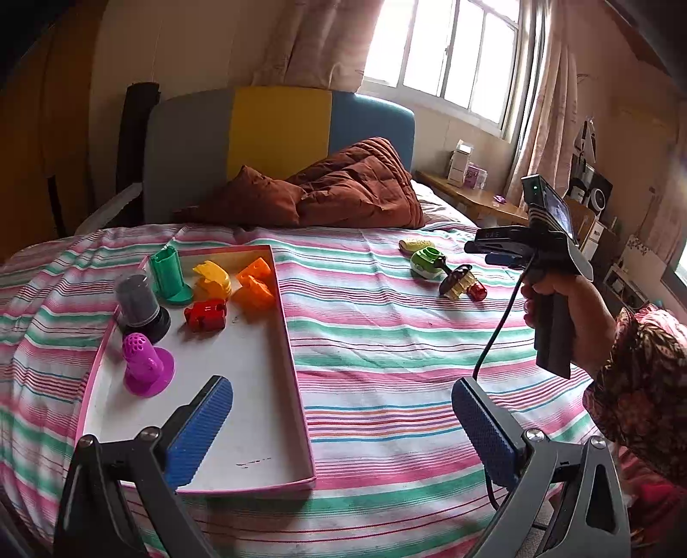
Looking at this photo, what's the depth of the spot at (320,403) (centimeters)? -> 21.2
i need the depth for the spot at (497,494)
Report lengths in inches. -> 5.9
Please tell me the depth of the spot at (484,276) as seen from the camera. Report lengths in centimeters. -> 46.7
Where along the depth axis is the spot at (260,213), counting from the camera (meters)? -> 0.436
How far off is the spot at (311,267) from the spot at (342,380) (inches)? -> 7.7
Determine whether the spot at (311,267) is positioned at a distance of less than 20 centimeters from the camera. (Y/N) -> N.
